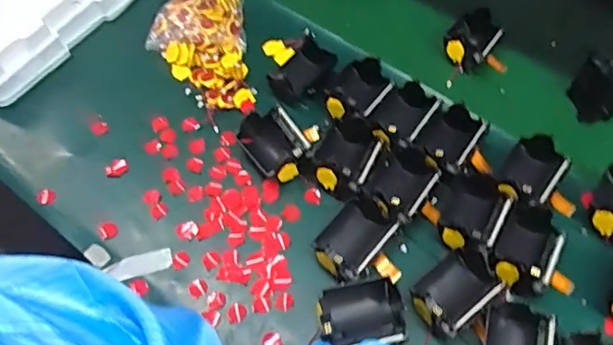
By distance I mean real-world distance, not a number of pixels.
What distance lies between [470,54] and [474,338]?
32.0cm

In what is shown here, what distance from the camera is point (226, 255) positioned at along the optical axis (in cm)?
49.4

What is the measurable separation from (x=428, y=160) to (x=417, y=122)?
0.048 meters

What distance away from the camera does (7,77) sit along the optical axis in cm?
58.5

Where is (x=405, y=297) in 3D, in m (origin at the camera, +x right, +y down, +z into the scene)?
(0.087, 0.109, 0.457)

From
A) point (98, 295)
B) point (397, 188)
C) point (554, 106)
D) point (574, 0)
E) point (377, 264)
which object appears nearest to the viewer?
point (98, 295)

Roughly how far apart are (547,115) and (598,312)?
23.2 centimetres

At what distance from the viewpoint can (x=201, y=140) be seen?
0.563 meters

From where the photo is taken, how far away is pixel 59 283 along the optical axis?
30.9cm

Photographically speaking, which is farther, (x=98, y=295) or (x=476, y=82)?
(x=476, y=82)

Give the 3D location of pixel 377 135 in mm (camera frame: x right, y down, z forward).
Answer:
(71, -36, 526)

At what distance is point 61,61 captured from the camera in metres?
0.636

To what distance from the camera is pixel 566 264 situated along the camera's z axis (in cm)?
47.1

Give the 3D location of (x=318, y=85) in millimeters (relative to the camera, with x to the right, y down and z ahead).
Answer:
(14, -91, 564)

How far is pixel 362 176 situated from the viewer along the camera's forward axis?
506 mm

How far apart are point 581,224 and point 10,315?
1.509 feet

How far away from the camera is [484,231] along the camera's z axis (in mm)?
465

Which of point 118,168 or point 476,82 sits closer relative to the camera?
point 118,168

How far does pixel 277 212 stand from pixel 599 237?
30.4cm

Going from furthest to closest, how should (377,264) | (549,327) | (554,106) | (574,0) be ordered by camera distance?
(574,0), (554,106), (377,264), (549,327)

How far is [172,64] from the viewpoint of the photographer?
0.611 m

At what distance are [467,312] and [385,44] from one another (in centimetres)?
39.8

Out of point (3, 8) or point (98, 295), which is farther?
point (3, 8)
